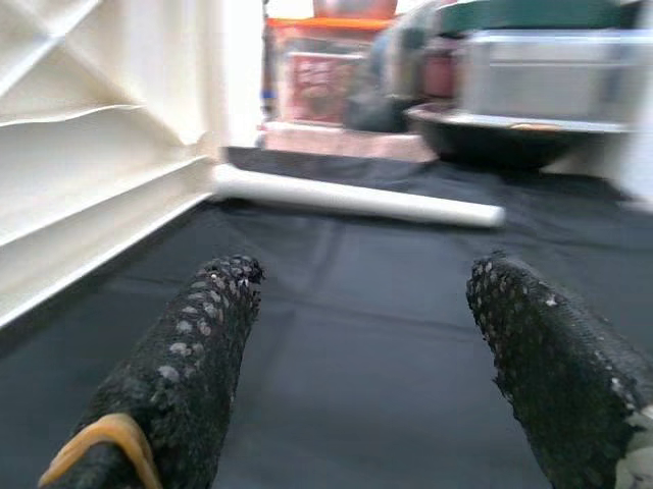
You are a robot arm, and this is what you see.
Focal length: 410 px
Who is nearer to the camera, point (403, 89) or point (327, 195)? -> Point (327, 195)
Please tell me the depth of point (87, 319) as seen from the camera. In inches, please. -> 10.9 inches
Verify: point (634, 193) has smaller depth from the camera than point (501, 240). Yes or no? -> No
